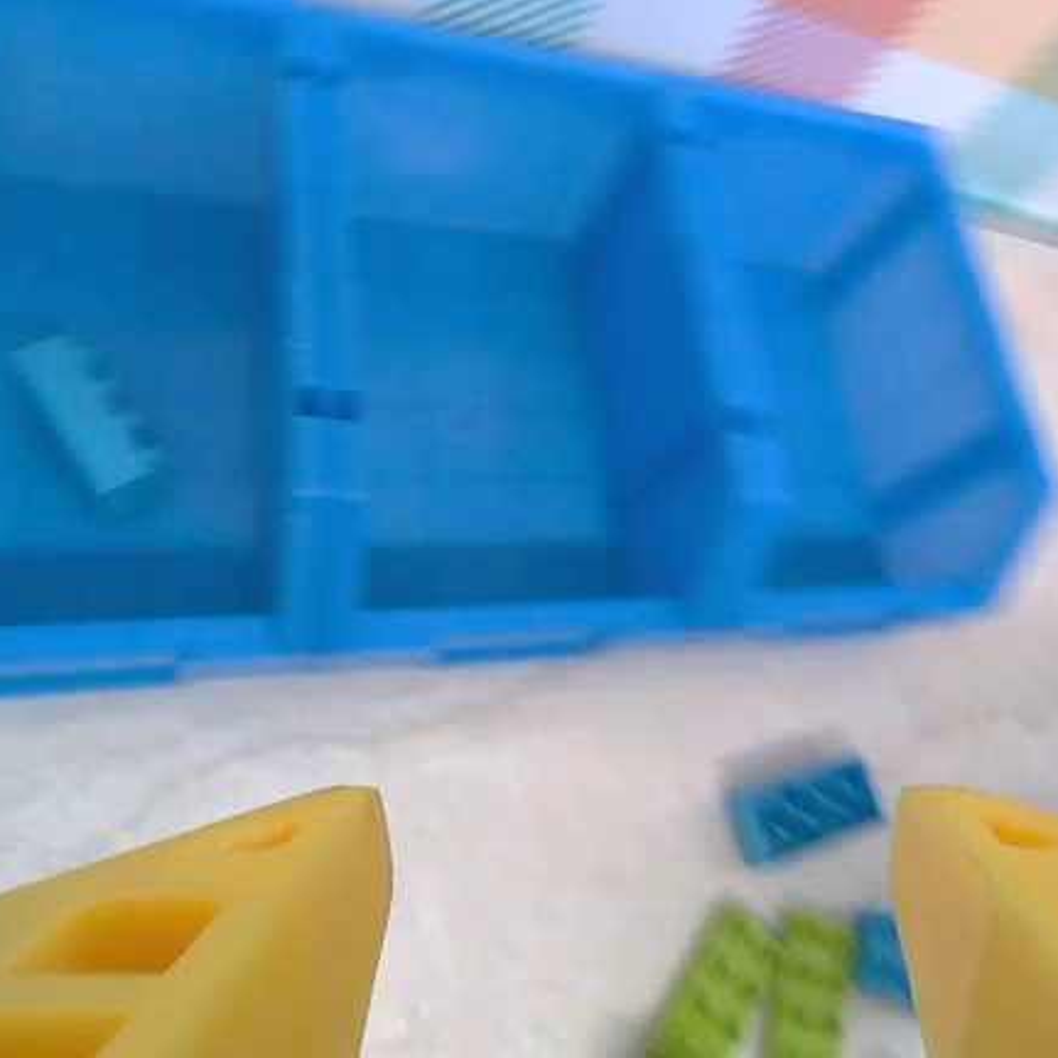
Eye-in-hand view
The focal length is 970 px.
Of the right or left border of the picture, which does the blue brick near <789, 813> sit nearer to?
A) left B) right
B) right

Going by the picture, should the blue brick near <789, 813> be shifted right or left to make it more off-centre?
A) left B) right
B) right

